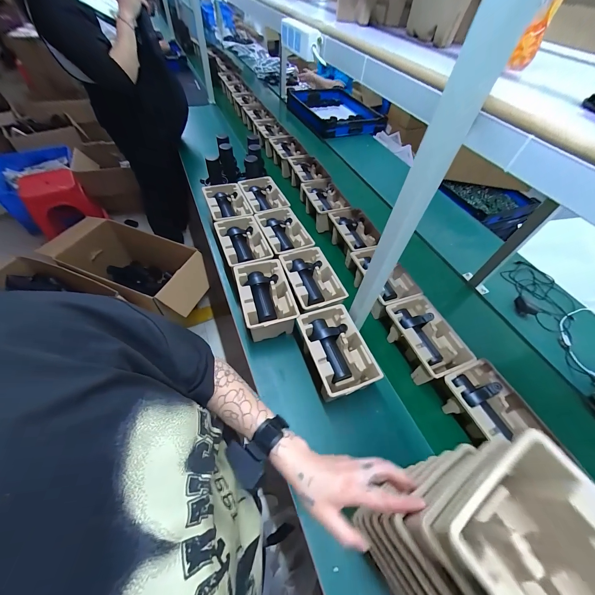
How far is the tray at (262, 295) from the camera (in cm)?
76.6
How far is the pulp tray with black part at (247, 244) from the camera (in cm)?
86.1
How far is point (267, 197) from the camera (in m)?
1.000
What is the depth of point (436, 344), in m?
0.689
